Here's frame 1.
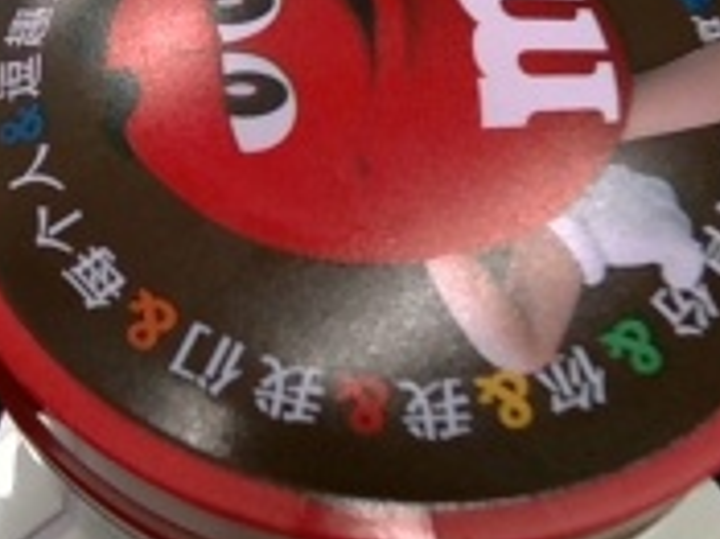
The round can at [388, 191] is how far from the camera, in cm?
6.3

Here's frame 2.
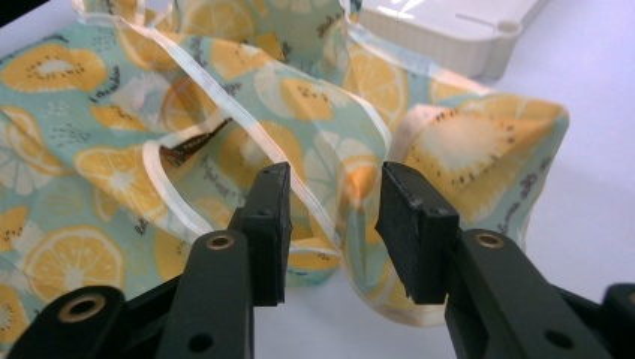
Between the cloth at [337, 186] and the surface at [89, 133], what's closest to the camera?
cloth at [337, 186]

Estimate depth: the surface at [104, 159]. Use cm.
15.3

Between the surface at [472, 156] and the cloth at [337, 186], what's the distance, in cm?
5.2

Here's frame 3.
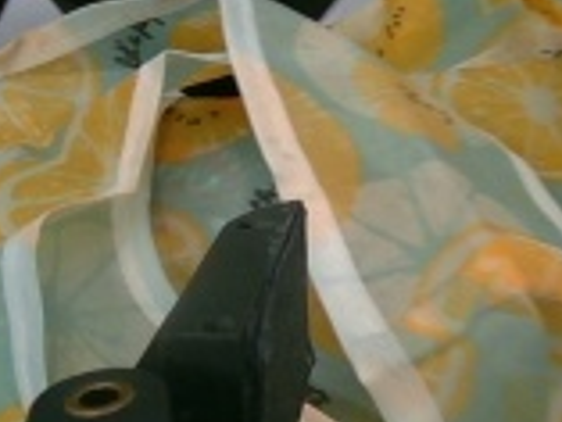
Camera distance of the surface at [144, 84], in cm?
19.7

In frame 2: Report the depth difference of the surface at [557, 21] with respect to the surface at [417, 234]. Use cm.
18.8

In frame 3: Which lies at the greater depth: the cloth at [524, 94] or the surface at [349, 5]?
surface at [349, 5]

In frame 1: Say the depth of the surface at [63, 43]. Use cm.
6.5

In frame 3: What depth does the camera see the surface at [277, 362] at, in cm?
8.2

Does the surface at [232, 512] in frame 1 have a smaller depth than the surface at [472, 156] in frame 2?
yes

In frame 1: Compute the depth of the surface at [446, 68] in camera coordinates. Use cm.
6.8

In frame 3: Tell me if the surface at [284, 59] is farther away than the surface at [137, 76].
no

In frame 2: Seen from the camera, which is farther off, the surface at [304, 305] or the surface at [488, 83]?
surface at [488, 83]

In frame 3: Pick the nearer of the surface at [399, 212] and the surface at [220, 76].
surface at [399, 212]

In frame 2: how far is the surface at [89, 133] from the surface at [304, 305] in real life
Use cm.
14.3

